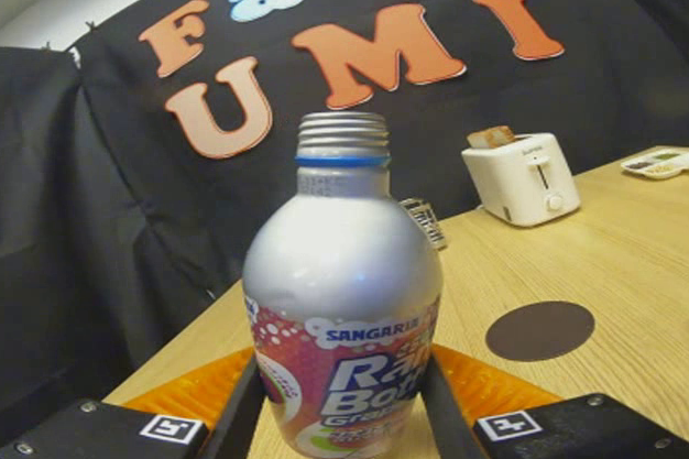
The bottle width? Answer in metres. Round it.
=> 0.06 m
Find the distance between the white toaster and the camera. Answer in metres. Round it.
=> 0.49 m
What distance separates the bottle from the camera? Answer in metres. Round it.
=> 0.09 m
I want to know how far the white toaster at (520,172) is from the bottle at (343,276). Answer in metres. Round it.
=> 0.50 m
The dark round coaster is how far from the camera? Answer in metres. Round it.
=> 0.27 m
